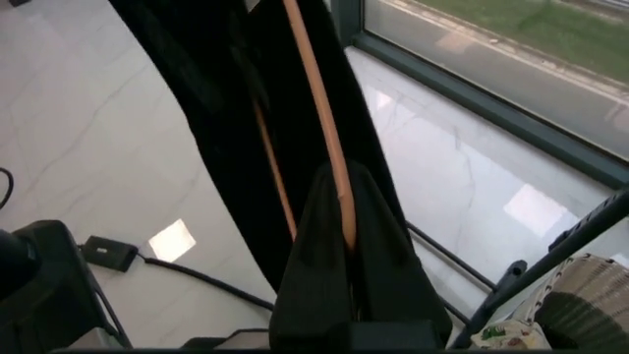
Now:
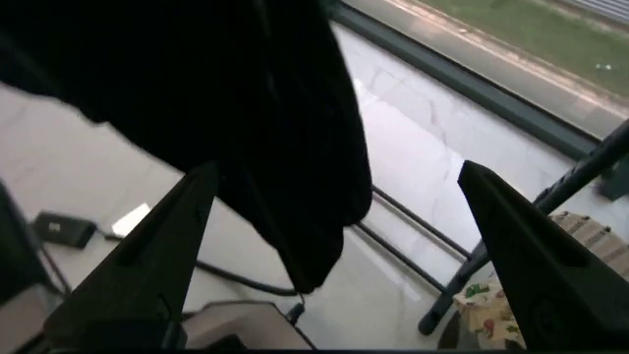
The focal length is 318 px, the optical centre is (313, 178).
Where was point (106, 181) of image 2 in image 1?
[146, 207]
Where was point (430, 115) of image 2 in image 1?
[454, 141]
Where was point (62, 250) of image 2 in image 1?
[106, 273]
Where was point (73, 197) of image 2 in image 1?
[117, 221]
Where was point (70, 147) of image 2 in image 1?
[115, 175]
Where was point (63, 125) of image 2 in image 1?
[109, 154]
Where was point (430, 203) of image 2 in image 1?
[454, 231]
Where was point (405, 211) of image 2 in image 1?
[428, 240]
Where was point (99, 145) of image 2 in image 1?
[140, 172]
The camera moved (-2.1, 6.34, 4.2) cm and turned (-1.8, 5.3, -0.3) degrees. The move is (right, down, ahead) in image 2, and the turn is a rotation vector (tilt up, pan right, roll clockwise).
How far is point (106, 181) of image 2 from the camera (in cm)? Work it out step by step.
Match in image 1: (146, 207)
Lens distortion: small
With the camera's turn undone = (146, 207) rotated by (1.8, -5.3, 0.3) degrees = (107, 197)
Parallax in y = 197 - 181 = 16 px
Pixels from centre = 197 - 178 = 19 px
Depth = (focal length × move down - pixels from centre × move ahead) / parallax = (318 × 6.34 - 19 × 4.2) / 16 = (2016.12 - 79.8) / 16 = 1936.32 / 16 = 121.0 cm
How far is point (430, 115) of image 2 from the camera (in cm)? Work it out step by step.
Match in image 1: (454, 141)
Lens distortion: small
With the camera's turn undone = (454, 141) rotated by (1.8, -5.3, 0.3) degrees = (421, 133)
Parallax in y = 133 - 115 = 18 px
Pixels from centre = 133 - 178 = -45 px
Depth = (focal length × move down - pixels from centre × move ahead) / parallax = (318 × 6.34 - (-45) × 4.2) / 18 = (2016.12 - (-189)) / 18 = 2205.12 / 18 = 122.5 cm
